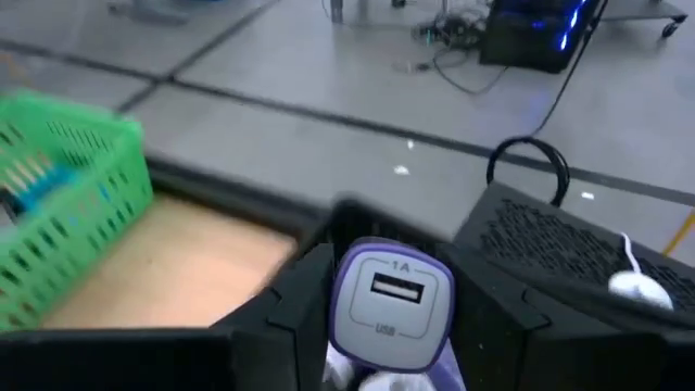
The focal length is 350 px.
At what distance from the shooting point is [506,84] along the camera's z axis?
71.14 inches

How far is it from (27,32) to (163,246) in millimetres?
3150

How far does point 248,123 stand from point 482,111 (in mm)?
1093

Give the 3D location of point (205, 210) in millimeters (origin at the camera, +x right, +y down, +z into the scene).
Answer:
(-97, 7, 238)

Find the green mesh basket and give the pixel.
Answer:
[67,206]

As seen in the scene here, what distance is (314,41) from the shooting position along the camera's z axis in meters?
2.162

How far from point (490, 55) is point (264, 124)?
1.297 metres

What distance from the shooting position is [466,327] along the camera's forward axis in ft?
0.269

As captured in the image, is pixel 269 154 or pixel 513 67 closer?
pixel 269 154

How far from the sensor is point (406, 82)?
6.045 feet

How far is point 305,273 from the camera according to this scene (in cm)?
8.3

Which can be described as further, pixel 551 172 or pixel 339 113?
pixel 339 113

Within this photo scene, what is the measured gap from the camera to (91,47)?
217.7 centimetres

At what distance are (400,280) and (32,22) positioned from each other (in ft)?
11.400

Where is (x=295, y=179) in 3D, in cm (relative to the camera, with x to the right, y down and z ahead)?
(-20.7, -7.5, 137.2)

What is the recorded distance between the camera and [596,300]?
0.463ft

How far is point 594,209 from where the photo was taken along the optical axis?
1.256 metres

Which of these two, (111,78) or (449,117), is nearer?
(449,117)
